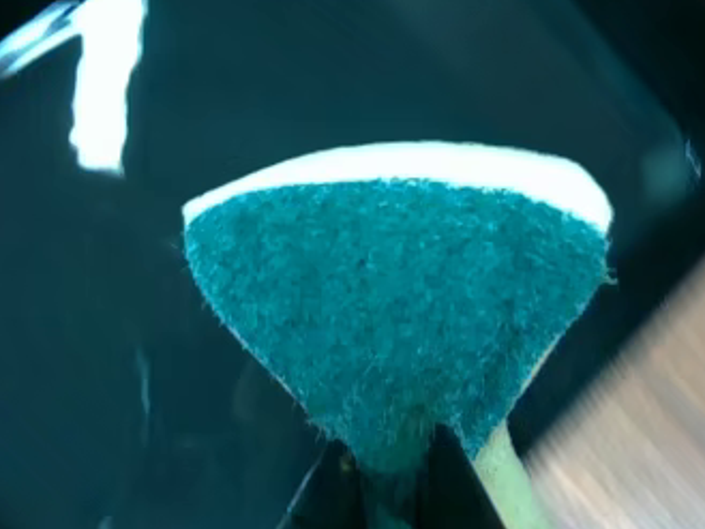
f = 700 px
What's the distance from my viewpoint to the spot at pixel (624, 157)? Approximately 0.226 metres.
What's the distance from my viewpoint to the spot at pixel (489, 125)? Approximately 0.220 metres.
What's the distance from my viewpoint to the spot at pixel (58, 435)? Approximately 0.203 metres.
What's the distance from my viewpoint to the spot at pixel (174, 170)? Approximately 0.206 metres.
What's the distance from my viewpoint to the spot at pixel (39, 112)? Approximately 0.200 metres.
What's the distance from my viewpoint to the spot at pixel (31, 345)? Approximately 0.201 metres.
